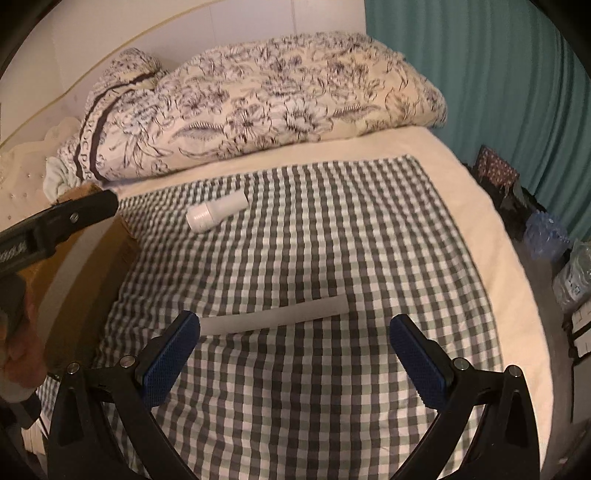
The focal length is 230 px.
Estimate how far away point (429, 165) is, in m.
0.372
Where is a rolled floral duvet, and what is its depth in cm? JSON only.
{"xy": [259, 100], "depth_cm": 42.3}
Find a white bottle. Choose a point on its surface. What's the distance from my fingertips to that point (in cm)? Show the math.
Where the fingertips would meet: pixel (297, 311), depth: about 12.9 cm
White bottle: pixel (216, 211), depth: about 33.2 cm
Ahead = object depth - fingertip depth = 33.2 - 12.9 = 20.3 cm
Right of the fingertips: about -12.1 cm
Down from the fingertips: about -9.3 cm
Distance = sqrt(ahead^2 + right^2 + down^2) = sqrt(20.3^2 + (-12.1)^2 + (-9.3)^2) = 25.4 cm
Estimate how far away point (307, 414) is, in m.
0.171
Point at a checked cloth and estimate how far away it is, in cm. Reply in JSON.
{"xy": [332, 240], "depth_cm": 29.4}
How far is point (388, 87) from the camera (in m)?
0.423
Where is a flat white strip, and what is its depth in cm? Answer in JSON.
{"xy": [275, 316], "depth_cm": 23.9}
